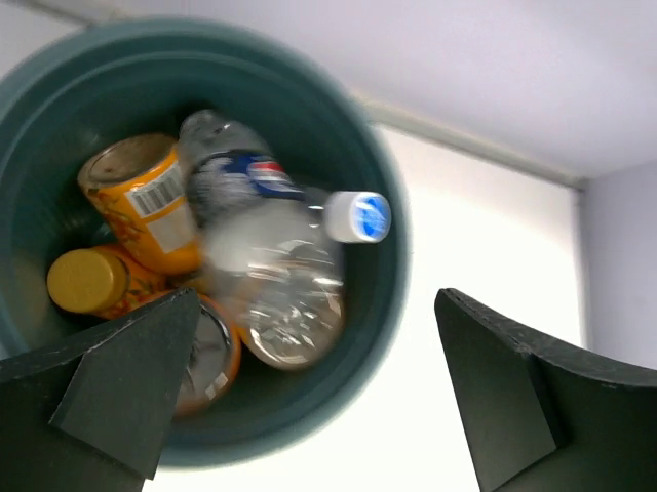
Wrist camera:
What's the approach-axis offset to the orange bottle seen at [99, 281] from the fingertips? 5.2 cm
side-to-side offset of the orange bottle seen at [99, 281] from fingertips left: 12.9 cm
